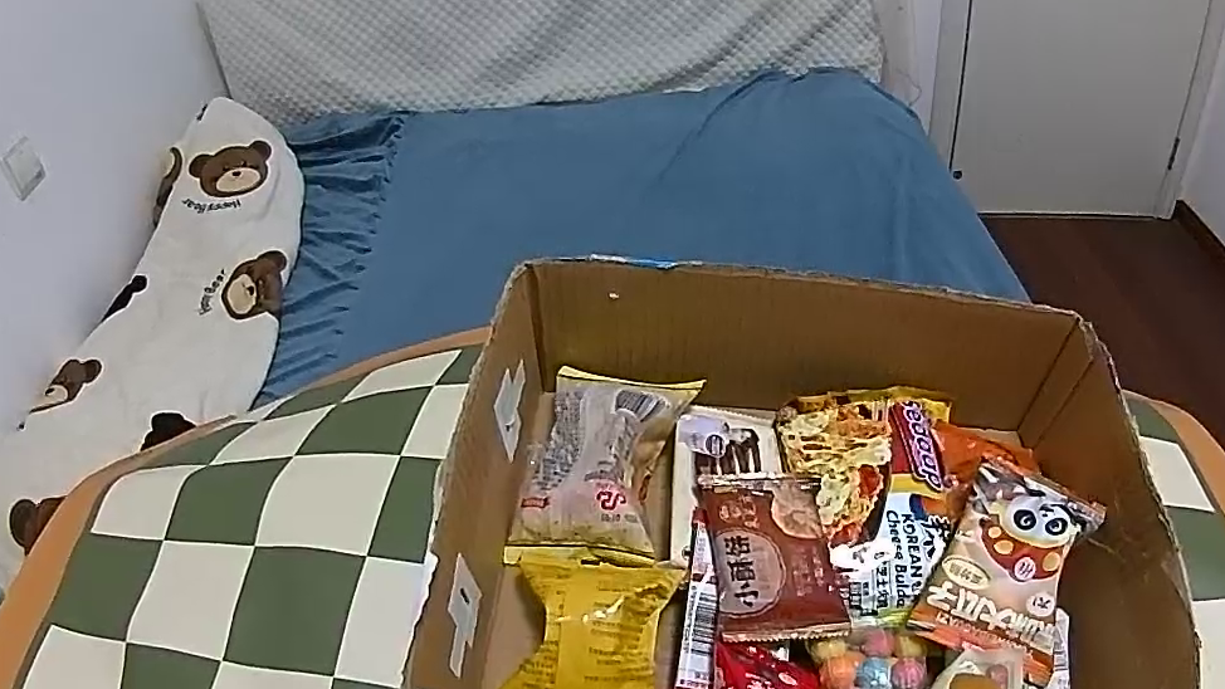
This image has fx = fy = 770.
Is the brown packet at x=767, y=561 wider than a width of 0.03 metres? -> yes
Going from the crinkly yellow packet at x=590, y=645 to the brown packet at x=767, y=561, what are the camera-frame left/right, up/down and forward/back distances? -> right 0.094 metres, up 0.040 metres and forward 0.022 metres
